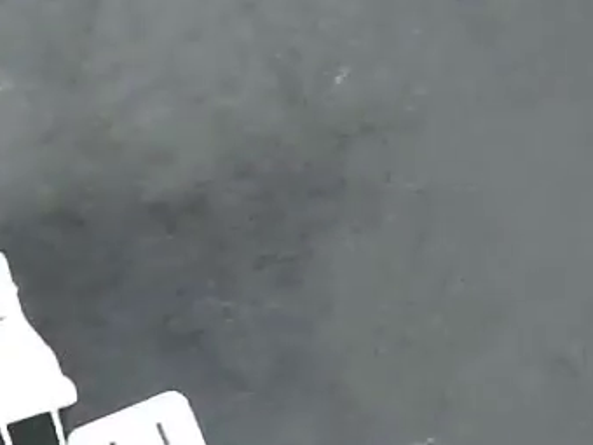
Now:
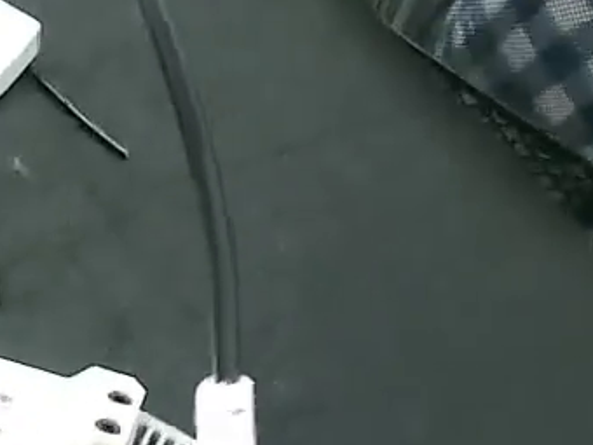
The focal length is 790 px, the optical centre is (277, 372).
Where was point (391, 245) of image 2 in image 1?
out of view
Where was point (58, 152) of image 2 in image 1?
out of view
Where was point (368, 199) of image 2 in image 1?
out of view
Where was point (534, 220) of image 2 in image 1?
out of view
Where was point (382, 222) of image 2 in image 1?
out of view
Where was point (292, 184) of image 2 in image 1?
out of view
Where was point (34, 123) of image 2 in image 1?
out of view
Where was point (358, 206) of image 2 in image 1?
out of view
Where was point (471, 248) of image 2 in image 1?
out of view
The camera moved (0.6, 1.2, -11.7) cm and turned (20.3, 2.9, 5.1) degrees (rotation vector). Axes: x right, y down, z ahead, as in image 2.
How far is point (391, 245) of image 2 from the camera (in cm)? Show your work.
Same point in image 1: out of view, so can't triangulate
Depth by eye ≈ 44.0 cm
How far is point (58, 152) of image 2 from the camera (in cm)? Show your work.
Same point in image 1: out of view, so can't triangulate
Depth by eye ≈ 39.8 cm
